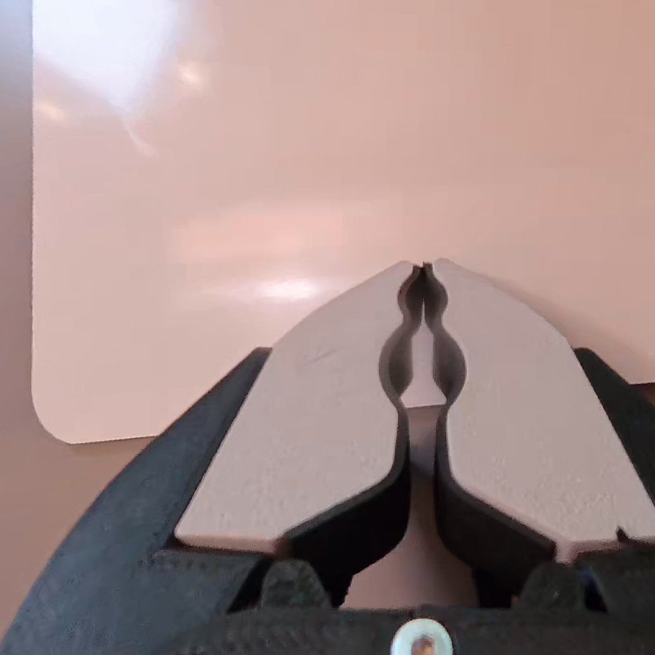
Question: I want to know how far the surface at x=528, y=634 is from the camera.
Answer: 50 millimeters

Question: distance from camera to the surface at x=145, y=133?
Answer: 199 millimeters

Question: Which one is more in the foreground, the surface at x=197, y=339 or the surface at x=382, y=449?
Answer: the surface at x=382, y=449

Question: For this image, determine the depth of the surface at x=233, y=89.
Answer: 183 millimeters

